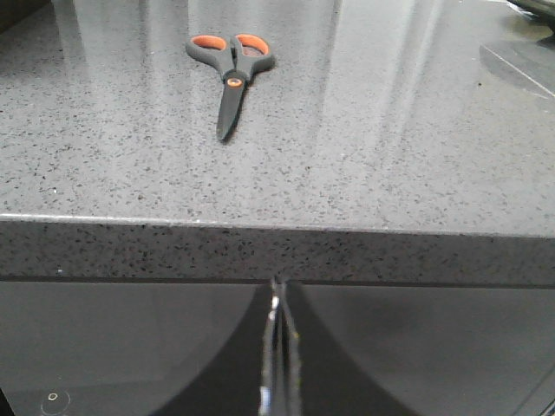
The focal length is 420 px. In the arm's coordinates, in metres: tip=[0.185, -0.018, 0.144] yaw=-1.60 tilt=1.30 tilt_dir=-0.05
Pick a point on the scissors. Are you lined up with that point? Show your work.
Scissors: at (230, 70)
Where the gripper would land if lowered vertically: (275, 395)
Offset right in the image ≈ -0.034 m
Offset up in the image ≈ 0.266 m
Image right, in the arm's axes = (cos(yaw), sin(yaw)) = (cos(-1.60), sin(-1.60)) = (-0.029, -1.000)
Image up, in the arm's axes = (-sin(yaw), cos(yaw)) = (1.000, -0.029)
Move = offset right × image right + offset up × image up = -0.034 × (-0.029, -1.000) + 0.266 × (1.000, -0.029) = (0.267, 0.026) m
Goal = tip + move = (0.185, -0.018) + (0.267, 0.026) = (0.452, 0.008) m
Length of the move = √(0.267² + 0.026²) = 0.268 m
Lined up (within 0.02 m)? 0.268 ≥ 0.02, so no
